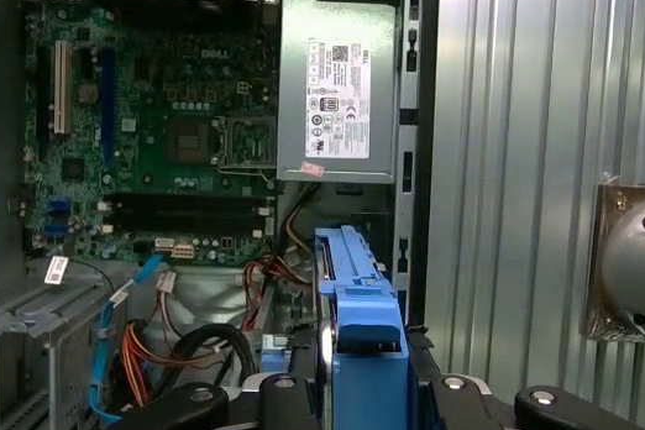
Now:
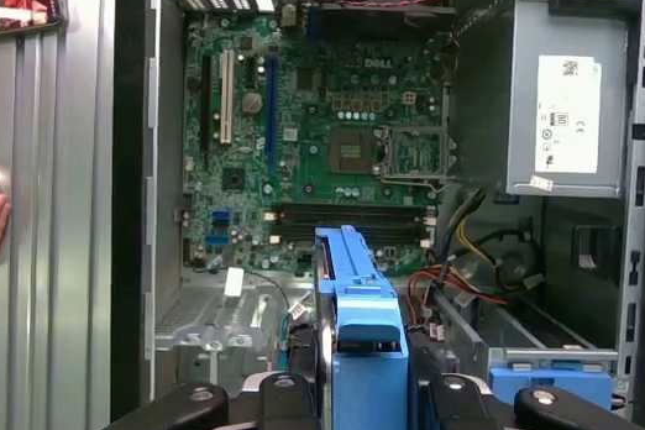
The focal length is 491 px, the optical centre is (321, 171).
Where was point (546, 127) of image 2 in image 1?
[316, 113]
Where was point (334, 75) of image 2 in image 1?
[171, 66]
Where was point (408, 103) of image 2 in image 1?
[243, 93]
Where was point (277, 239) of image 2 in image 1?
[110, 228]
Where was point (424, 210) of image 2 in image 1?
[263, 200]
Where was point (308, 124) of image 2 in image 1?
[146, 114]
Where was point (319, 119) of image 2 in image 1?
[157, 109]
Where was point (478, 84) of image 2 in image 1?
hidden
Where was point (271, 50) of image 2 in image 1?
[108, 40]
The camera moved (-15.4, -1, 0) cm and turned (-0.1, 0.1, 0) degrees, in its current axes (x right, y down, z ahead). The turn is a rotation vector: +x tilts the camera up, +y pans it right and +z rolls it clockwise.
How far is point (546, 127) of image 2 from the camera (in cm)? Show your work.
Match in image 1: (316, 113)
Lens distortion: small
Corrected for the turn = (316, 113) rotated by (0.1, -0.1, 0) degrees = (315, 112)
Parallax in x = 315 - 546 = -231 px
Pixels from centre = 315 - 321 = -6 px
Depth = (focal length * move right - pixels from centre * move ahead) / parallax = (491 * (-15.4) - (-6) * 0) / (-231) = (-7561.4 - 0) / (-231) = -7561.4 / (-231) = 32.7 cm
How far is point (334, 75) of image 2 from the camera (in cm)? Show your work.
Match in image 1: (171, 66)
Lens distortion: small
Corrected for the turn = (171, 66) rotated by (0.1, -0.1, 0) degrees = (170, 65)
Parallax in x = 170 - 334 = -164 px
Pixels from centre = 170 - 321 = -151 px
Depth = (focal length * move right - pixels from centre * move ahead) / parallax = (491 * (-15.4) - (-151) * 0) / (-164) = (-7561.4 - 0) / (-164) = -7561.4 / (-164) = 46.1 cm
